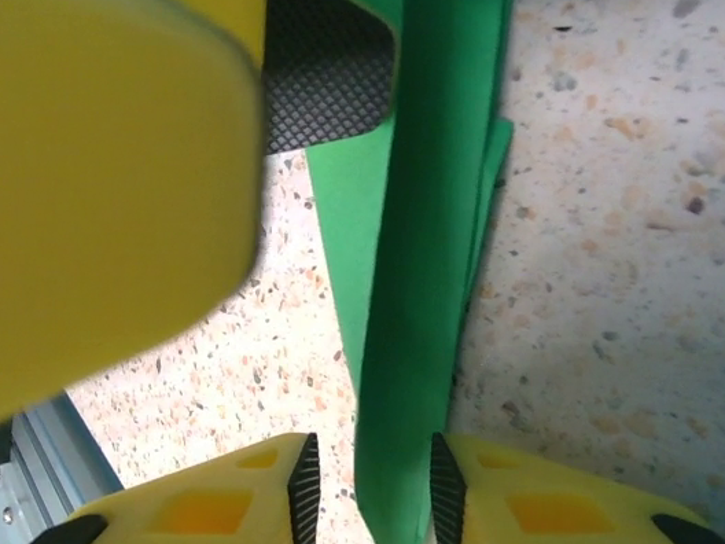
Checking pixel [378, 132] against pixel [724, 264], the one with less depth is pixel [724, 264].
The estimated distance from pixel [403, 157] to pixel [619, 206] is 0.039 meters.
Between pixel [403, 157] and pixel [676, 275], the one more in the foreground is pixel [676, 275].
Pixel [714, 26] lies at roughly 0.069 meters from the camera.
Looking through the camera, pixel [619, 206] is about 0.079 meters away.
Looking through the camera, pixel [382, 513] is about 0.109 meters away.
Pixel [382, 513] and pixel [676, 275] are 0.071 meters apart.
